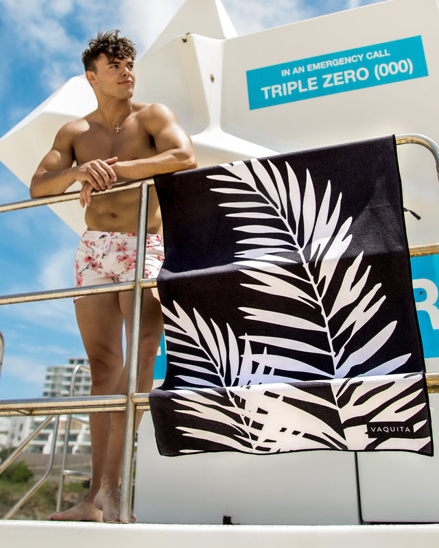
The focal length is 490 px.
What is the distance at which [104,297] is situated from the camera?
1.83 meters

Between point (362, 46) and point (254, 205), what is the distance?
1.46 meters

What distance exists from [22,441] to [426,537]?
2662 mm

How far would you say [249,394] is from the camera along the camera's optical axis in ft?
3.97

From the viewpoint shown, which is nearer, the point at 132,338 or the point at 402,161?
the point at 132,338

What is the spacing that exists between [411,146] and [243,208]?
1.19m

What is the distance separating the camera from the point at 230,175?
154cm

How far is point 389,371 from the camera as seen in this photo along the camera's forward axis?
118 cm

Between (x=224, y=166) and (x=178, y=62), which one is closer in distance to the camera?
(x=224, y=166)

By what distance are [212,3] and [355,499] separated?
2720 mm

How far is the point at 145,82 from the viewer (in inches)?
108

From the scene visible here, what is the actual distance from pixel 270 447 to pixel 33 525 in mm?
566

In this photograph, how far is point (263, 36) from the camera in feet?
8.50

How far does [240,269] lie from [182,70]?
67.1 inches

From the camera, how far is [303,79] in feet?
8.18

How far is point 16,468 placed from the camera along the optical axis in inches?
2010

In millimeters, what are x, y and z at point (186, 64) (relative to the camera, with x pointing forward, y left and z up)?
(2646, 178, 1123)

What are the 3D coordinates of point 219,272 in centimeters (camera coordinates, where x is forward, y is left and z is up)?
(138, 0, 0)

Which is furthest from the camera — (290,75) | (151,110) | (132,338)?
(290,75)

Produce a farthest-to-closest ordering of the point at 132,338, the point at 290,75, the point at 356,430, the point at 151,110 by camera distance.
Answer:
1. the point at 290,75
2. the point at 151,110
3. the point at 132,338
4. the point at 356,430

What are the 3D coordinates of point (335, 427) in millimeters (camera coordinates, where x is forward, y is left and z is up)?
(1171, -274, -365)

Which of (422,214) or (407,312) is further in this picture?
(422,214)

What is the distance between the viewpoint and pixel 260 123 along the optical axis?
2.51 m
